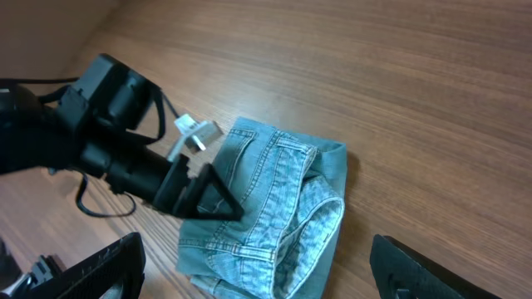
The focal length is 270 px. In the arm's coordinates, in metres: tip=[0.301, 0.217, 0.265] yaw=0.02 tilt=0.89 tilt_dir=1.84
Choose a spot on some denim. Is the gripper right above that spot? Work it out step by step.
Denim: at (259, 257)
Going straight down, the gripper lands at: (326, 263)
Gap right in the picture ≈ -0.066 m
Gap up in the picture ≈ 0.005 m
Picture right, in the arm's axes = (cos(yaw), sin(yaw)) = (cos(0.02), sin(0.02)) = (1.000, 0.020)
Picture up, in the arm's axes = (-sin(yaw), cos(yaw)) = (-0.020, 1.000)
Move = gap right * picture right + gap up * picture up = -0.066 * (1.000, 0.020) + 0.005 * (-0.020, 1.000) = (-0.066, 0.004) m
New position = tip + move = (0.301, 0.217) + (-0.066, 0.004) = (0.235, 0.221) m
Distance to move = sqrt((-0.066)^2 + 0.004^2) = 0.066 m
Lined up (within 0.02 m)? 0.066 >= 0.02, so no
